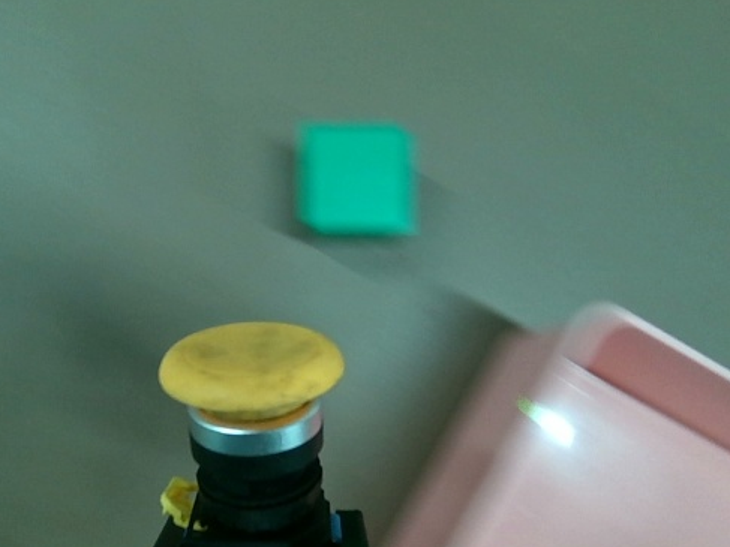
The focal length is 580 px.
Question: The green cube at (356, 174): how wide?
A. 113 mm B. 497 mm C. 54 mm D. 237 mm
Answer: C. 54 mm

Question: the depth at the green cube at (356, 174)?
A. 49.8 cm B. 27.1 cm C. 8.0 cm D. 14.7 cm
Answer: B. 27.1 cm

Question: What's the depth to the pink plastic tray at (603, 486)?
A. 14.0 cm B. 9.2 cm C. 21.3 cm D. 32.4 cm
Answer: D. 32.4 cm

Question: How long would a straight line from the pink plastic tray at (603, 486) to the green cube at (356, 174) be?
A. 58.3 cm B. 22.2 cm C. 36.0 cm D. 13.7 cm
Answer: B. 22.2 cm

